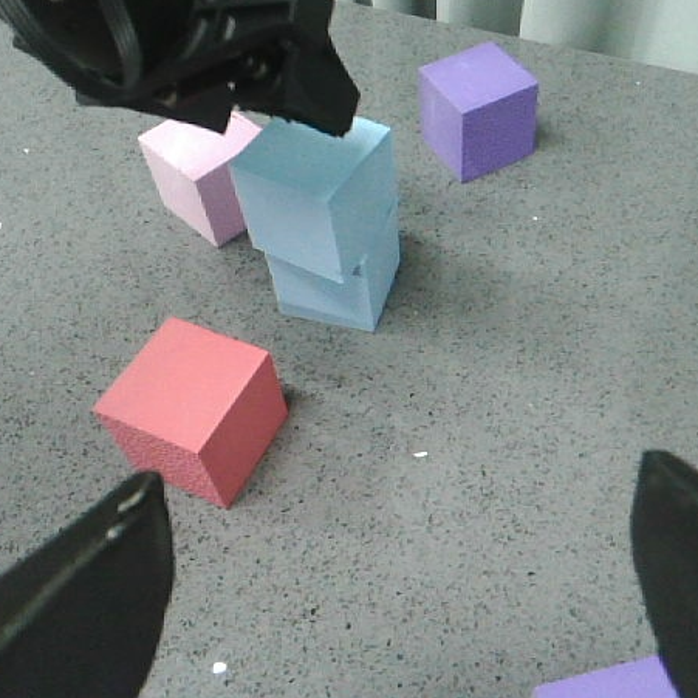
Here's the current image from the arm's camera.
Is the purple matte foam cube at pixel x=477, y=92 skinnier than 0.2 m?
Yes
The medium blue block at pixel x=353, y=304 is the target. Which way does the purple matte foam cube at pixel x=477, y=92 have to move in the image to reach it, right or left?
left
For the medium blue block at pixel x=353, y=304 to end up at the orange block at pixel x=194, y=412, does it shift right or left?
left
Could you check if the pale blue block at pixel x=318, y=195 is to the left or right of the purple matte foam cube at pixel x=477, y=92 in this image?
left
